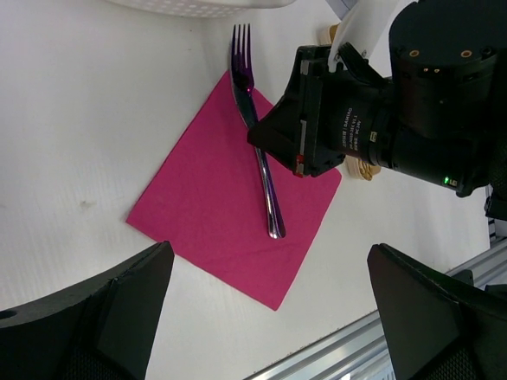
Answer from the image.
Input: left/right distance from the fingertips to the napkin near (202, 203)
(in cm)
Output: Left: 7.2 centimetres.
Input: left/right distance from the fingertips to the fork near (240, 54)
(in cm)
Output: Left: 3.4 centimetres.
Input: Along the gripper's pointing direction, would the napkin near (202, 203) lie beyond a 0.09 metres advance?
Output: Yep.
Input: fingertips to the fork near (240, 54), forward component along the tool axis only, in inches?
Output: About 11.2 inches.
